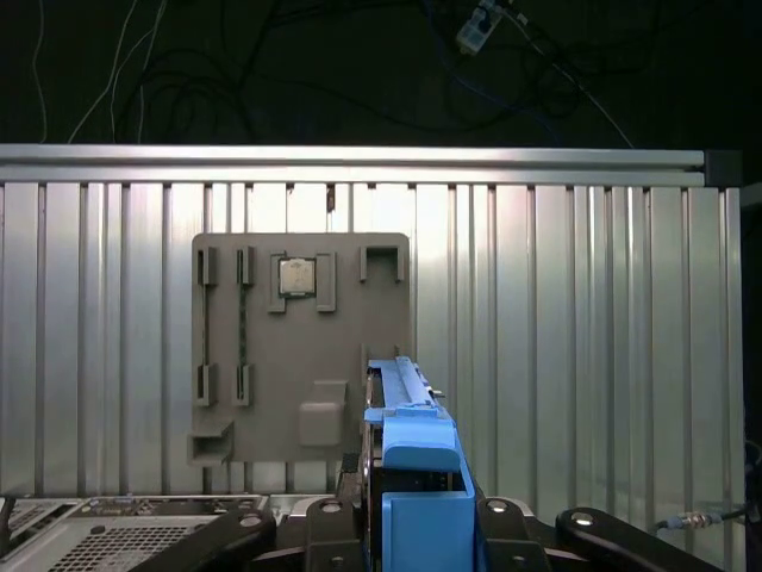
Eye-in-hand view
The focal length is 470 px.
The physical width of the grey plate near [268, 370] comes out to 20.5 centimeters.
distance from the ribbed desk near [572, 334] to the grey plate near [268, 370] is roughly 30.1 centimeters
